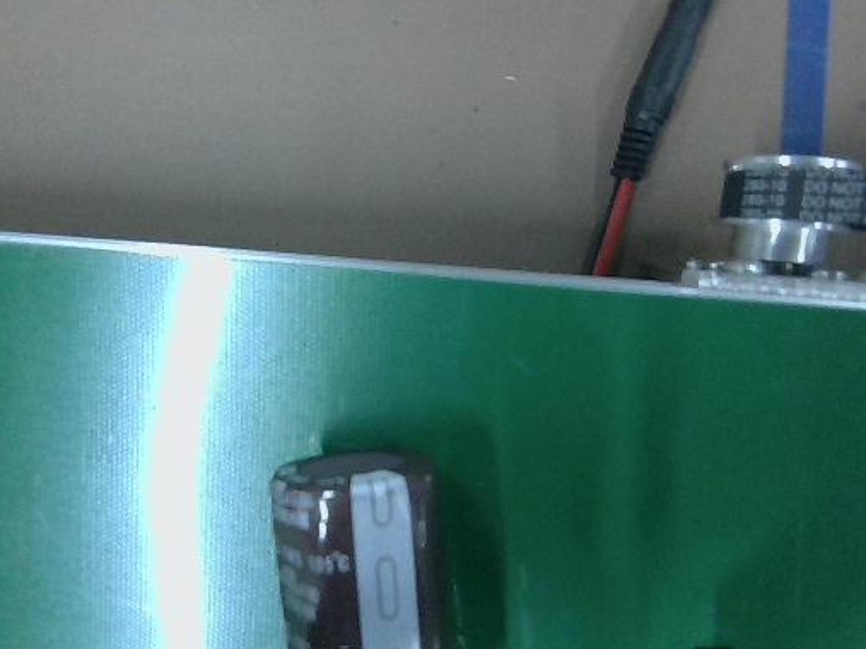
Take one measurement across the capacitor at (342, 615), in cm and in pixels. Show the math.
Physical span ≈ 2.9 cm
Opposite edges: (285, 621), (438, 607)
Span in pixels = sqrt((438 - 285)^2 + (621 - 607)^2) = 154 px
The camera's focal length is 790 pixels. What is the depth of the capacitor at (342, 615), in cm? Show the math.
Depth = focal length * physical span / span in pixels = 790 * 2.9 / 154 = 14.9 cm
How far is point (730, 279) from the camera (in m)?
0.14
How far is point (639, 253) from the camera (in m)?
0.21
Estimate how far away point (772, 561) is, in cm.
15.1
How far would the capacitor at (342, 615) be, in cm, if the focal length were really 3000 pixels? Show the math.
Depth = focal length * physical span / span in pixels = 3000 * 2.9 / 154 = 56.5 cm
